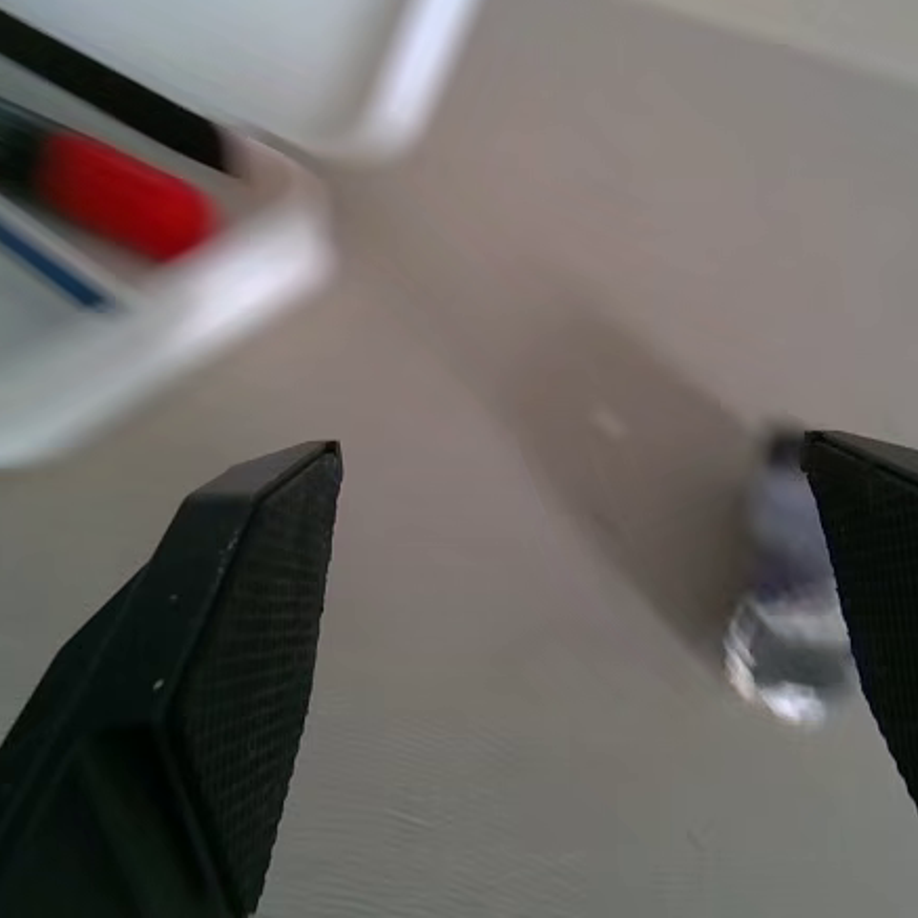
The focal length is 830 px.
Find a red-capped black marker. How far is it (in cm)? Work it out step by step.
Position in the image: (101, 188)
Edges: (3, 188), (37, 116)
Span in the image = sqrt((37 - 3)**2 + (188 - 116)**2) = 80 px
Actual span ~ 1.7 cm
Distance = focal length * actual span / span in the image = 830 * 1.7 / 80 = 17.6 cm
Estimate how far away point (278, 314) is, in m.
0.168
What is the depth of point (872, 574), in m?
0.086
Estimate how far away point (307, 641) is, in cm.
8.7
